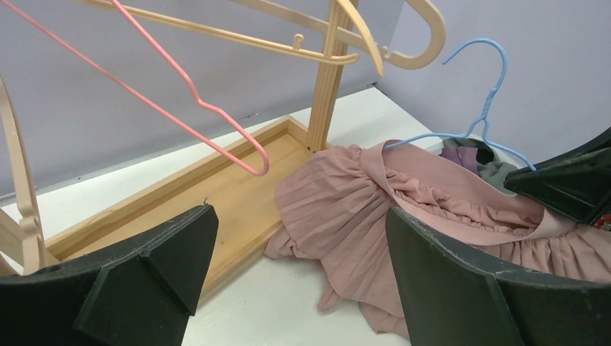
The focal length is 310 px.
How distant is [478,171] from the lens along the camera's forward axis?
63.1 centimetres

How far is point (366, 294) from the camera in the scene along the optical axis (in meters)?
0.49

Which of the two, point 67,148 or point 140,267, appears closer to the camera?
point 140,267

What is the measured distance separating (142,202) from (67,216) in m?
0.14

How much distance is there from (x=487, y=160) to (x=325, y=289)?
444mm

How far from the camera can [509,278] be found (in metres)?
0.06

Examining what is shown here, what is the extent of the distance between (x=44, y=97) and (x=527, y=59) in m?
0.98

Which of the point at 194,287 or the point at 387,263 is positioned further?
the point at 387,263

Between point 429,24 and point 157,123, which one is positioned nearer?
point 429,24

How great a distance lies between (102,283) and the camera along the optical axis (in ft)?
0.23

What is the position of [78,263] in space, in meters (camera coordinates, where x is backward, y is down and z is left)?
(-0.078, 0.022, 0.058)

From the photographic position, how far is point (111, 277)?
0.240 feet

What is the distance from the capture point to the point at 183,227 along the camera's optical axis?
0.368 ft

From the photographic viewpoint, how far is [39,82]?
0.52 m

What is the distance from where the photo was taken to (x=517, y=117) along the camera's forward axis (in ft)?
2.50

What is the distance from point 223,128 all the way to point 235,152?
0.14m

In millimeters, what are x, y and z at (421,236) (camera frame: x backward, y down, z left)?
(-101, 19, -36)

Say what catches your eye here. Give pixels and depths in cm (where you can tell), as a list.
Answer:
- pink wire hanger (208, 107)
- skirt (361, 202): 42.8 cm
- blue wire hanger (478, 119)
